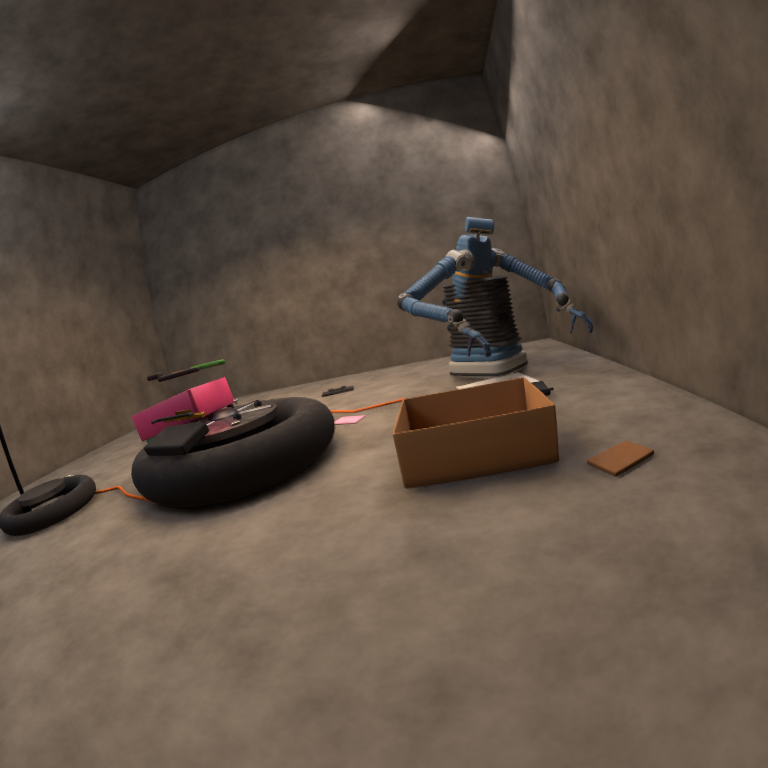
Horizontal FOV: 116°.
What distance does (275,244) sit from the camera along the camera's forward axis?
4.125 metres

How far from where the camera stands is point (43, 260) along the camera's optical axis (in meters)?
2.678

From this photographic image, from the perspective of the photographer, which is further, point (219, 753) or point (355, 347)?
point (355, 347)

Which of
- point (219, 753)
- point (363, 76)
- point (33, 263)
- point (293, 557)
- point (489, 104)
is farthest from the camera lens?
point (489, 104)

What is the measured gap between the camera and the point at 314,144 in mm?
3802

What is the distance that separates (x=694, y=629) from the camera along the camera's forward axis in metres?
0.429

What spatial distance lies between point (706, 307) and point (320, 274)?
3.730 m

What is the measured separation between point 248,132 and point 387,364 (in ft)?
11.287

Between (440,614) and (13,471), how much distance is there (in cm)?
262.0

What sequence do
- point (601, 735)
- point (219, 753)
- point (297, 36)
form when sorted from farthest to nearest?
point (297, 36) → point (219, 753) → point (601, 735)

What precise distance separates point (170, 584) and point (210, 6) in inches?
139.68

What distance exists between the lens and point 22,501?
4.657 ft

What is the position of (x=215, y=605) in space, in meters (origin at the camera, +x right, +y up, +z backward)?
(-0.456, -0.600, -0.836)

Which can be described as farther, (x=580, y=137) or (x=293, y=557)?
(x=580, y=137)

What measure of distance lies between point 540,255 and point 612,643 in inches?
149.90

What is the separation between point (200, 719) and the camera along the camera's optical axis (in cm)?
46.8

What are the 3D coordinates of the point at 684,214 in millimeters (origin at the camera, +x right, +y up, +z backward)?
(1344, 758, -1202)

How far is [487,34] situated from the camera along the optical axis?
255.1 cm

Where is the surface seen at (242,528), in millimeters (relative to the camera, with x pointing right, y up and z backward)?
(-519, -530, -1259)

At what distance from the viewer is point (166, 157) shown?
368.9 cm

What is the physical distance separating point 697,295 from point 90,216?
222.50 inches

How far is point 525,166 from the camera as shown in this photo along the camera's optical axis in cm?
320.3

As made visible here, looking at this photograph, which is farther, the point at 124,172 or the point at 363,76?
the point at 124,172
